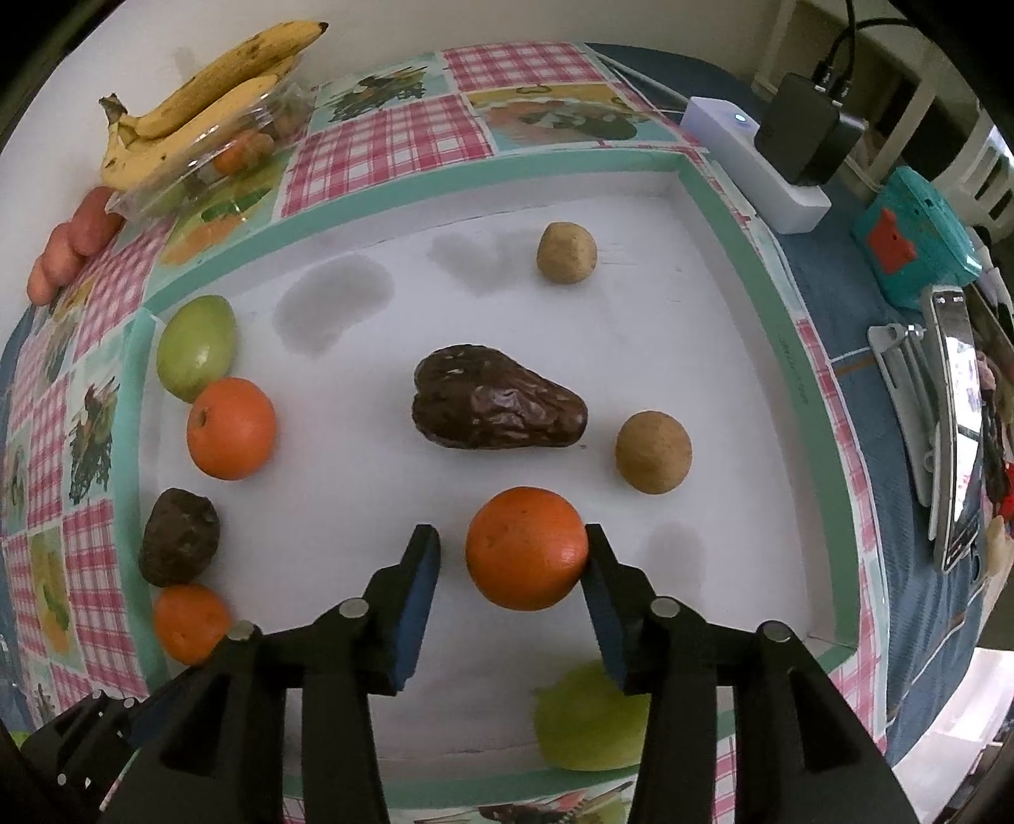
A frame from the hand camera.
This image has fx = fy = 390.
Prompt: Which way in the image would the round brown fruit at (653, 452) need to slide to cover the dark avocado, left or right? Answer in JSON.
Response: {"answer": "left"}

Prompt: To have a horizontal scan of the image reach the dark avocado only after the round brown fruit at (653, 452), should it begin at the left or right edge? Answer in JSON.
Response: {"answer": "right"}

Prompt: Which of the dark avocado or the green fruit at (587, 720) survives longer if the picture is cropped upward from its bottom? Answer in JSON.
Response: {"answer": "the dark avocado"}

